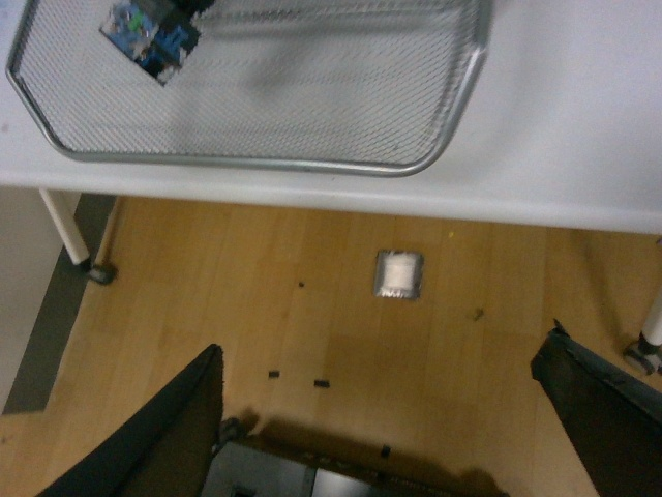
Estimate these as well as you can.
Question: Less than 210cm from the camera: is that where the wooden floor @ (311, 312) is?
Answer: Yes

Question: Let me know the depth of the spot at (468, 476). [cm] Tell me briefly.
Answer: The spot at (468, 476) has a depth from the camera of 87.0cm.

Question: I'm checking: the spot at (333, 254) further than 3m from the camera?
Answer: No

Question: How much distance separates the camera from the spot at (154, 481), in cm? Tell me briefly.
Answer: The distance between the lens and the spot at (154, 481) is 6.8cm.

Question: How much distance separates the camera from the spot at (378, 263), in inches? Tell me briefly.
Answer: Seen from the camera, the spot at (378, 263) lies at a depth of 40.6in.

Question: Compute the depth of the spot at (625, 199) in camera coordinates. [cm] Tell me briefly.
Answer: Seen from the camera, the spot at (625, 199) lies at a depth of 24.7cm.

